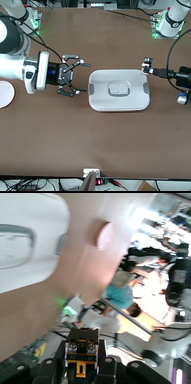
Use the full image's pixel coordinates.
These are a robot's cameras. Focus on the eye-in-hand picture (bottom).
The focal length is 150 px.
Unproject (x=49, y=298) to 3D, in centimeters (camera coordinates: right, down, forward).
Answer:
(-26.0, 5.7, 85.8)

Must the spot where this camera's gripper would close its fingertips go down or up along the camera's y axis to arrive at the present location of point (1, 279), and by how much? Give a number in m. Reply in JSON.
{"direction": "up", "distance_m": 0.084}

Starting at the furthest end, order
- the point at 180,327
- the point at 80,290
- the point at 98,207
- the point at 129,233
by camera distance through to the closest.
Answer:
the point at 129,233 → the point at 80,290 → the point at 98,207 → the point at 180,327

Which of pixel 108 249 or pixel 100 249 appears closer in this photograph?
pixel 100 249

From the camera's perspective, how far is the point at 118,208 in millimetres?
941

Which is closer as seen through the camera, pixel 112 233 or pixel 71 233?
pixel 71 233

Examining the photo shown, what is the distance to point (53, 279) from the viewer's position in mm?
789

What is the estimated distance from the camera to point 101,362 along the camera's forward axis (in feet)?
0.374

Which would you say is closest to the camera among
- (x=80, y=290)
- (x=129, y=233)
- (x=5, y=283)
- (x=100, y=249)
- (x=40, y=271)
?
(x=5, y=283)

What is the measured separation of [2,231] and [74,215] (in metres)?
0.422

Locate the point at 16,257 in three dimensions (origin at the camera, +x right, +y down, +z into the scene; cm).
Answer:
(-18.0, -7.0, 34.5)

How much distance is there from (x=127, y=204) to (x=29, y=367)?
1114mm

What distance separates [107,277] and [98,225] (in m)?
0.750

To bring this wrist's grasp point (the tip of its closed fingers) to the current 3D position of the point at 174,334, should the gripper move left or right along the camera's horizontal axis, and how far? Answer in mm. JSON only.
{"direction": "right", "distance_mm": 348}

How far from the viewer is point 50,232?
1.264 feet

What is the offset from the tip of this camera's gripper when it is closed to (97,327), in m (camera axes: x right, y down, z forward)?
(0.028, 0.201, 0.888)

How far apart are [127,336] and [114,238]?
0.695 m

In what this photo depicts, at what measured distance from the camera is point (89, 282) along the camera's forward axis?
1.222 m

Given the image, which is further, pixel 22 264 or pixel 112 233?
pixel 112 233

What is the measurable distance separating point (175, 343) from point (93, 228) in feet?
2.241

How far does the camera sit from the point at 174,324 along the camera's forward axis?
66.7 centimetres

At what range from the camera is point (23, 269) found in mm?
383

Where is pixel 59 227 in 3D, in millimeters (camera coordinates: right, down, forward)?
(-95, -159, 400)

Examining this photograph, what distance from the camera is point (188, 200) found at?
4.006 ft

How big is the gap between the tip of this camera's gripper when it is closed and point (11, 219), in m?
0.273

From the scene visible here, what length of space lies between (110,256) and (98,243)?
367mm

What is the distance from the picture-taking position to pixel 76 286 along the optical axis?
3.533 ft
